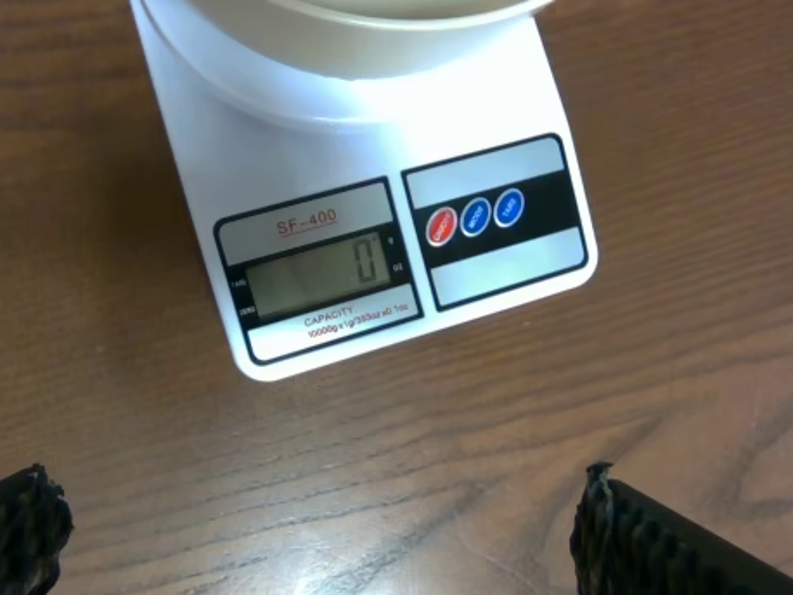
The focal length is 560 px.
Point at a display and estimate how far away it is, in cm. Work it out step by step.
Location: (341, 268)
Edge pixels: (254, 294), (383, 257)
Size in pixels = sqrt((383 - 254)**2 + (294 - 257)**2) = 134 px
Real size ~ 5.0 cm
Distance = focal length * real size / size in pixels = 560 * 5.0 / 134 = 20.9 cm
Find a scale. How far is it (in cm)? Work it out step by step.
Location: (386, 196)
Edge pixels: (185, 195), (556, 90)
Size in pixels = sqrt((556 - 185)**2 + (195 - 90)**2) = 386 px
Real size ~ 15.1 cm
Distance = focal length * real size / size in pixels = 560 * 15.1 / 386 = 21.9 cm
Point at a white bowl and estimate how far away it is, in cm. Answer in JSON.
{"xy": [392, 40], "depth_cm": 13.7}
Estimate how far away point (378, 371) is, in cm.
22.6
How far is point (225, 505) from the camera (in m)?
0.215
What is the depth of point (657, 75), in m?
0.251
